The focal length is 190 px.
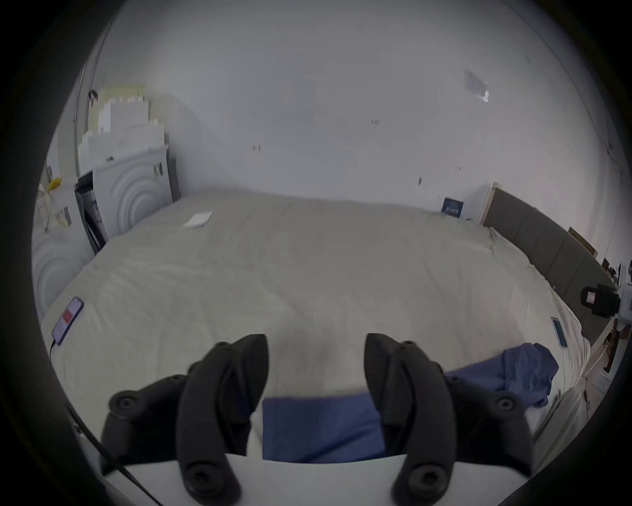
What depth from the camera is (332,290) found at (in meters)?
0.407

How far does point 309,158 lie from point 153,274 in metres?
0.908

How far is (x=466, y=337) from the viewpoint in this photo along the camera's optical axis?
0.993ft

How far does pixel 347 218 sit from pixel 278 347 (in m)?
0.603

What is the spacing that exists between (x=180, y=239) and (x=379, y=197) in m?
1.018

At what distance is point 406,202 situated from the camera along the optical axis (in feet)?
3.424

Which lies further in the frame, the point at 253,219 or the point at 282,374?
the point at 253,219

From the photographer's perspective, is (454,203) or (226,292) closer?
(226,292)

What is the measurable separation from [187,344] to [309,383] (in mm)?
222

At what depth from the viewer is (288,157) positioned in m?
0.945

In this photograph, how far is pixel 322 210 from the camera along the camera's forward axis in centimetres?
83.0

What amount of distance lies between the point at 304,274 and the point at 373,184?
2.632 feet

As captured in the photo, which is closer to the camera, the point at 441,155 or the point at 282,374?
the point at 282,374

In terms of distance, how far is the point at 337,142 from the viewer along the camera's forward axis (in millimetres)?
889

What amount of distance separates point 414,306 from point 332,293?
193 mm

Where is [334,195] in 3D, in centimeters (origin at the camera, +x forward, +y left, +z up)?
(105.2, -10.3, 34.1)

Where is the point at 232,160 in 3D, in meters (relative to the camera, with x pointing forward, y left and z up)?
(0.958, 0.503, 0.555)

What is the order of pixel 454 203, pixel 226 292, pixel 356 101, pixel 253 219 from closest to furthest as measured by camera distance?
1. pixel 226 292
2. pixel 253 219
3. pixel 356 101
4. pixel 454 203

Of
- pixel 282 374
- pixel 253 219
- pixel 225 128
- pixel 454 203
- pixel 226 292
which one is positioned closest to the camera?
pixel 282 374

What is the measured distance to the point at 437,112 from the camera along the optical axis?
0.715m

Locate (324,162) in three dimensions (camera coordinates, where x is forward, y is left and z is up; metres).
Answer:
(0.954, -0.043, 0.503)

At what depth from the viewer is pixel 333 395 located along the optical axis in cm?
22.5

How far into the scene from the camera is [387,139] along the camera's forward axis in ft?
2.804
